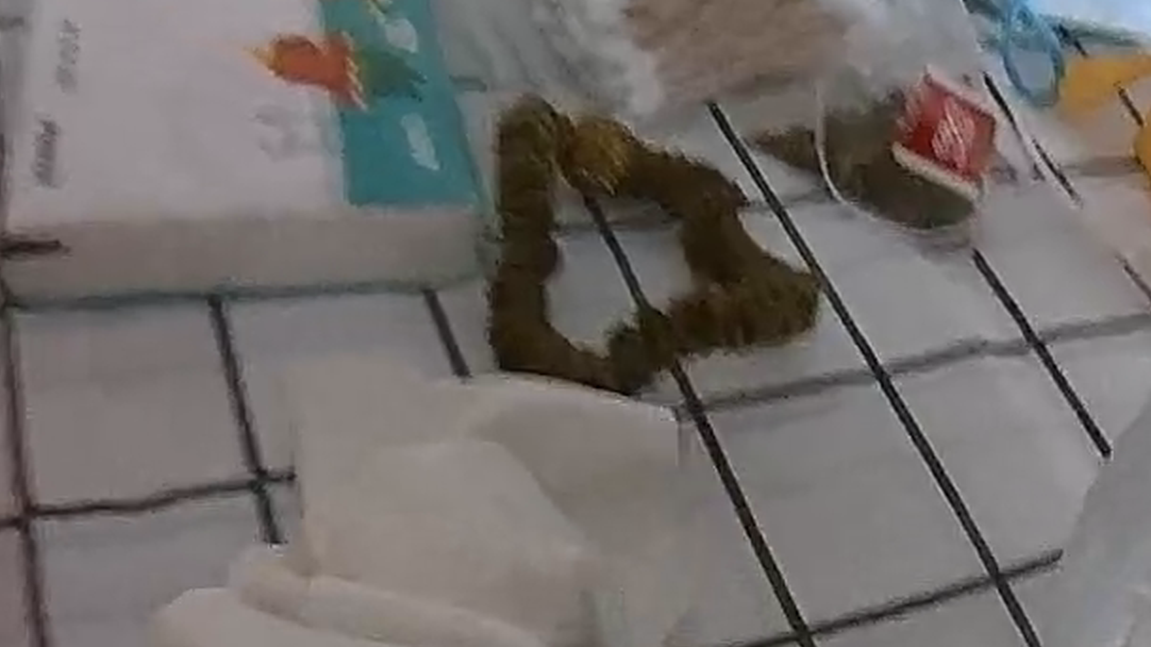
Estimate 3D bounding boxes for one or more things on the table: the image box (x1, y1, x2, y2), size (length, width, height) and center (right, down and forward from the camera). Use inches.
1. brown fuzzy ring: [489, 100, 821, 394]; [2.3, 2.1, 0.8]; [0.3, -0.5, 10.1] in

